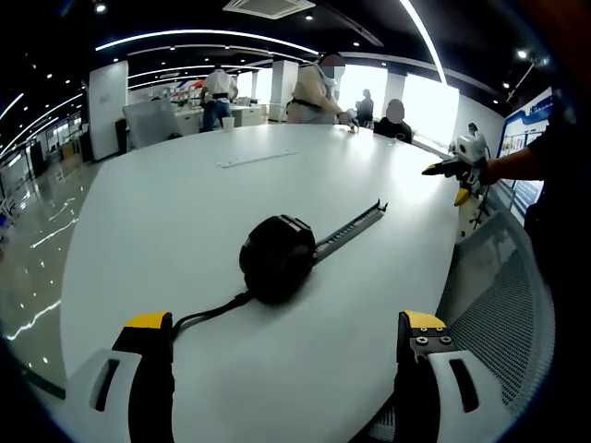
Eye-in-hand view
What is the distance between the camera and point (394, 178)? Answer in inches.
roughly 25.3in
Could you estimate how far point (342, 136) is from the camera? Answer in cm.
roughly 115.5cm
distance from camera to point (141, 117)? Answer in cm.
roughly 76.2cm
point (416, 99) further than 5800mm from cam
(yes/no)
no
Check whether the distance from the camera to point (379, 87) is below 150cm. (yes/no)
no
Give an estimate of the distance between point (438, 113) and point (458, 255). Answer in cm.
roughly 484.8cm
